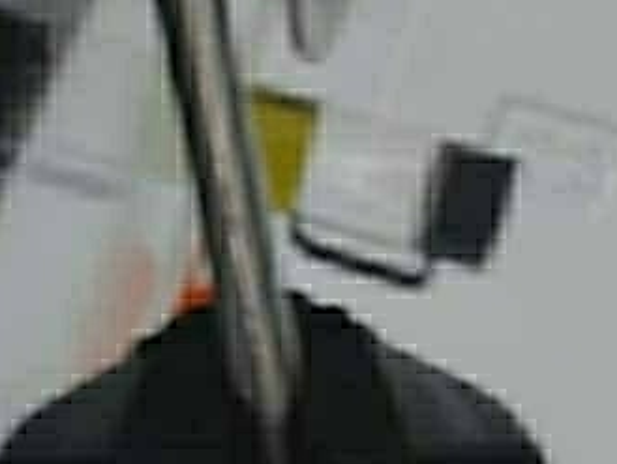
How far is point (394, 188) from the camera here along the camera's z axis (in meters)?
0.810

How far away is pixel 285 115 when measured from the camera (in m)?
0.784

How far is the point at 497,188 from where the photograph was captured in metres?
0.794

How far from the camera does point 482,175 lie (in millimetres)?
798

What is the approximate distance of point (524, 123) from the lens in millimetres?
989
